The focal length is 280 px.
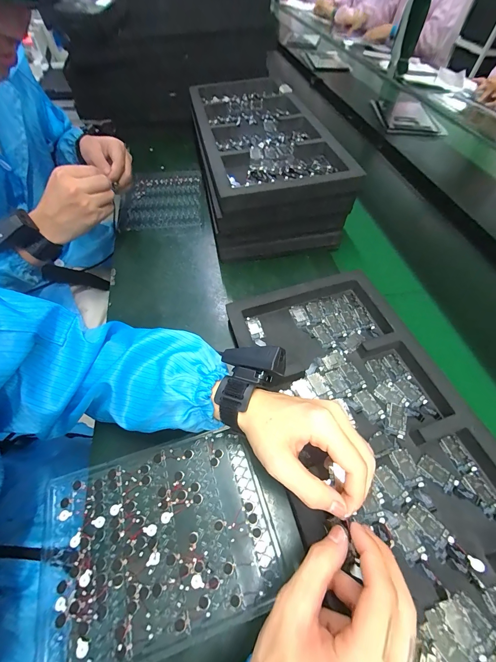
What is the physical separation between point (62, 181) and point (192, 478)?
1.433 ft

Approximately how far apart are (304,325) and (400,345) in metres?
0.128

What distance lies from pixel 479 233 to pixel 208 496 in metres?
0.697

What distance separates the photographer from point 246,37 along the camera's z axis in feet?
2.231

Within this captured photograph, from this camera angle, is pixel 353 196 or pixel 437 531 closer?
pixel 437 531

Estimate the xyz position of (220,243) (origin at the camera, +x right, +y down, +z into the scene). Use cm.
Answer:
(-4.5, -14.6, 46.4)

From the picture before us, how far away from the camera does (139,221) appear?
0.567 m

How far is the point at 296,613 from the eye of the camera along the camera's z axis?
7.01 inches

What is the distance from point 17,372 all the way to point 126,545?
201mm

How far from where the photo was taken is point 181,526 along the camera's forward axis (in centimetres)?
28.4

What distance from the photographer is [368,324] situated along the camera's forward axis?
15.90 inches

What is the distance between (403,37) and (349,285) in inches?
50.94

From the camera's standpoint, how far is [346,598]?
0.208m

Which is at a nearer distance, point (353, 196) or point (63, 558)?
point (63, 558)

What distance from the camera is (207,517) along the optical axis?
289 millimetres

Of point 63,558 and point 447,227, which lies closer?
point 63,558

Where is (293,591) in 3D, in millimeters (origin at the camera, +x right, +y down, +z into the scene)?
(31, 175, 187)

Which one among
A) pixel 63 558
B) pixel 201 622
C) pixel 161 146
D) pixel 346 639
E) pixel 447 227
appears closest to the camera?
pixel 346 639

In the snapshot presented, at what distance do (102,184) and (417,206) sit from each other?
25.37 inches

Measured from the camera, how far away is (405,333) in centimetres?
36.8

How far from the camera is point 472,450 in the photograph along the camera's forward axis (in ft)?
1.002

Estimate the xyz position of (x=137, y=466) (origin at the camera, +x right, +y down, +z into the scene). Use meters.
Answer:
(-0.126, 0.153, 0.317)

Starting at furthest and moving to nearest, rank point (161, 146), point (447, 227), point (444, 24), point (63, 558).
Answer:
point (444, 24) > point (161, 146) > point (447, 227) > point (63, 558)
